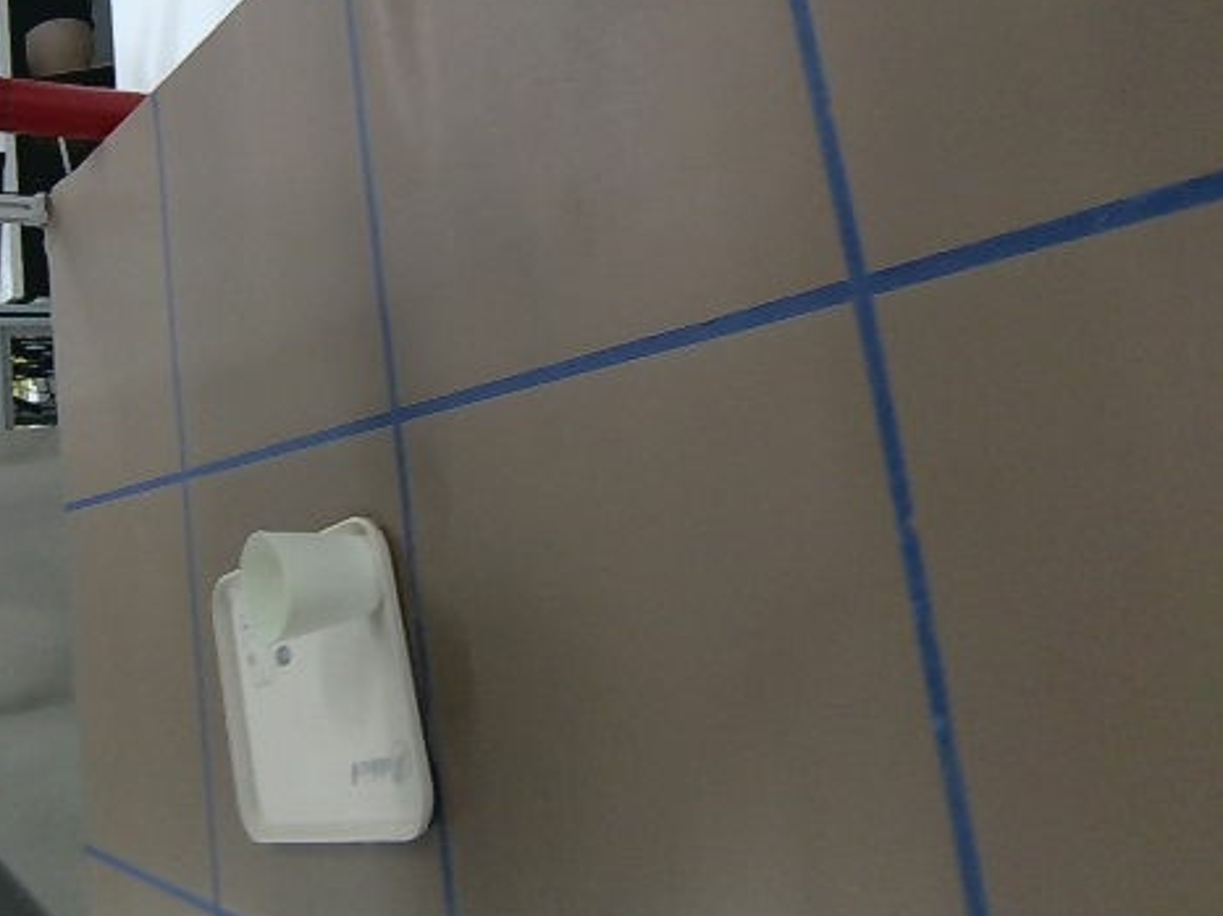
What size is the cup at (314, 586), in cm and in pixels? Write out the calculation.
True size ≈ 9.5 cm
Endpoints: (242, 586), (379, 586)
Apparent size = 379 − 242 = 137 px
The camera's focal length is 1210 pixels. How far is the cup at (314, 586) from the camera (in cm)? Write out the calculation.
Depth = focal length × true size ÷ apparent size = 1210 × 9.5 ÷ 137 = 83.9 cm
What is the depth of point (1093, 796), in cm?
44.7
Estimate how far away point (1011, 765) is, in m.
0.473
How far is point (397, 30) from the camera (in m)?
0.860
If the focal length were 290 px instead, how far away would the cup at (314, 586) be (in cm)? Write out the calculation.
Depth = focal length × true size ÷ apparent size = 290 × 9.5 ÷ 137 = 20.1 cm
